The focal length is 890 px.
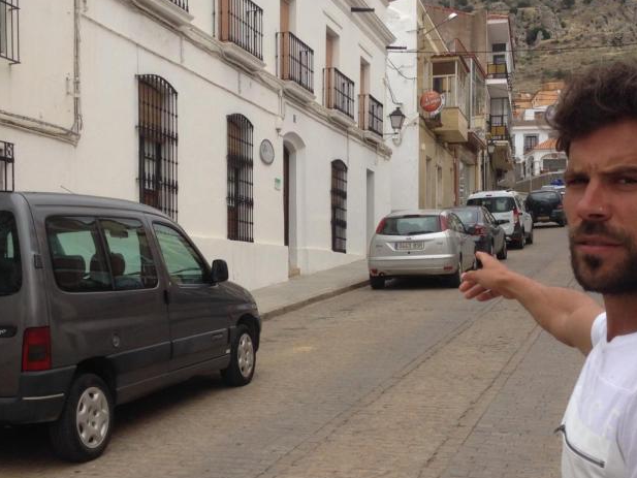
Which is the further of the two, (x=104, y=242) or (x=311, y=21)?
(x=311, y=21)

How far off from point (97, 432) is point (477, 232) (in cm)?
1512

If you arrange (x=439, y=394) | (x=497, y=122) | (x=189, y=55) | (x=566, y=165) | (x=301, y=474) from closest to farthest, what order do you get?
(x=566, y=165), (x=301, y=474), (x=439, y=394), (x=189, y=55), (x=497, y=122)

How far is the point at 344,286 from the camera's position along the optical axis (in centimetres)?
1786

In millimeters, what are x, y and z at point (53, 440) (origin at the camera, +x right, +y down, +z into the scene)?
(-1781, 1354, 5821)

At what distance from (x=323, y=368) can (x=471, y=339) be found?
2.51 metres

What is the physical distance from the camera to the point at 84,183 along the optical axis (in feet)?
38.2

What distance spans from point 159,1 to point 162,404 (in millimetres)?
7342

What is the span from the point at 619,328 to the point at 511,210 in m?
27.4

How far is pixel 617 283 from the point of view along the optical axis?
4.82 ft

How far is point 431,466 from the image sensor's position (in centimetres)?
573

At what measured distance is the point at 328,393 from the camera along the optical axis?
8.02 meters

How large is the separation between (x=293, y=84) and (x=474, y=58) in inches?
910

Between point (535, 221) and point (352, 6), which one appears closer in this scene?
point (352, 6)

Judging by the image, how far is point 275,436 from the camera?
6574 mm

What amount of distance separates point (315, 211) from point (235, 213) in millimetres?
4561

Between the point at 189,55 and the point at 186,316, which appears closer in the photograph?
the point at 186,316

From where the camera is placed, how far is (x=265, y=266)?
17873mm

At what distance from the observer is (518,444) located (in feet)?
20.6

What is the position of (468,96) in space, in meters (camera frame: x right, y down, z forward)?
(6.69, -6.40, 40.70)

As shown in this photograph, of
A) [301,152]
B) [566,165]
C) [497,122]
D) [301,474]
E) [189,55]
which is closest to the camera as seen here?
[566,165]

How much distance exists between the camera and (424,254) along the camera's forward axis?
56.1 ft

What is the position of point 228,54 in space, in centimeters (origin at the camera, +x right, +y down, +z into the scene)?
(-163, -335, 1606)
